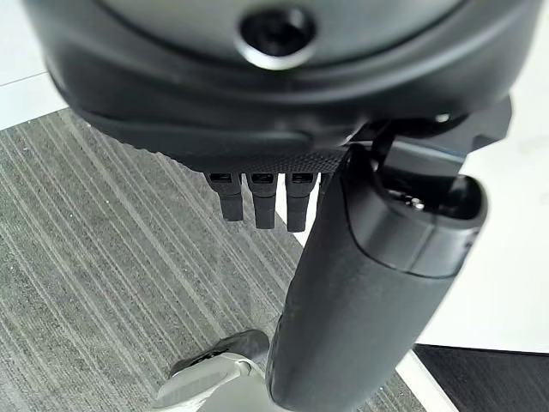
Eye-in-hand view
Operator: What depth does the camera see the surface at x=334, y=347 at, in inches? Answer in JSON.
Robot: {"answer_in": 3}
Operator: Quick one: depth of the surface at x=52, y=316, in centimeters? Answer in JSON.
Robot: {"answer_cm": 44}
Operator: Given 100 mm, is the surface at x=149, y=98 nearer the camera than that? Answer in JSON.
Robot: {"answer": true}
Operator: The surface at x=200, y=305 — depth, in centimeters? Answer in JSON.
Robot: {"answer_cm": 51}
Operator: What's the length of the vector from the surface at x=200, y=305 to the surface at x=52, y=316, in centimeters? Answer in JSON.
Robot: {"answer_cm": 24}
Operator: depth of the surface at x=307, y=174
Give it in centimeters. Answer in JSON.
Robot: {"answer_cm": 12}
